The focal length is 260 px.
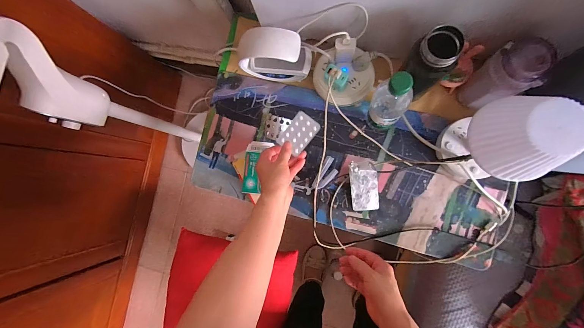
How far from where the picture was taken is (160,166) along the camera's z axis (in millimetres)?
1312

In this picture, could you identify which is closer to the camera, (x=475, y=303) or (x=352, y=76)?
(x=352, y=76)

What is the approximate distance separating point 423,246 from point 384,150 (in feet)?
0.73

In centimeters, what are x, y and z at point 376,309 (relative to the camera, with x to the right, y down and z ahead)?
(13.7, 23.6, 41.4)

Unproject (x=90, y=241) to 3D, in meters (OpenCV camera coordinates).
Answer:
(-0.830, 0.318, 1.053)

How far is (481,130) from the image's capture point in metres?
0.40

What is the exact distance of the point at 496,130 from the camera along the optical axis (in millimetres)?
379

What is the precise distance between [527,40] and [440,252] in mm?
423

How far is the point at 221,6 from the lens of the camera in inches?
24.38

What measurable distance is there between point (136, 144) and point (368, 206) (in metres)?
1.04

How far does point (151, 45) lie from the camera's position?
3.525 ft

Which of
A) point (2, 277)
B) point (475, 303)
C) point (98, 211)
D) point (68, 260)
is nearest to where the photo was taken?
point (475, 303)

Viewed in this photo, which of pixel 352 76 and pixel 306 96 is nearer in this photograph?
pixel 352 76

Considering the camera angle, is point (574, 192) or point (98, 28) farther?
point (98, 28)

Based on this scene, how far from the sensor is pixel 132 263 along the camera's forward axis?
1254 mm

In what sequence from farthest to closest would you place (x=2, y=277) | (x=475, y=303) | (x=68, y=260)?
(x=68, y=260) > (x=2, y=277) > (x=475, y=303)

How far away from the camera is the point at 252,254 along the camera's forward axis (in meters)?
0.36

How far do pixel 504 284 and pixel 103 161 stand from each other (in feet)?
4.50

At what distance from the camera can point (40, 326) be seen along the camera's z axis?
888 millimetres

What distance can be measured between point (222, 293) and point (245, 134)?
1.287ft

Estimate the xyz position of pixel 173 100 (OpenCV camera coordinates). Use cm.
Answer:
(-61.0, -33.0, 131.9)

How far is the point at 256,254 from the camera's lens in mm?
363

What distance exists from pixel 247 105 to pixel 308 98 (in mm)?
153
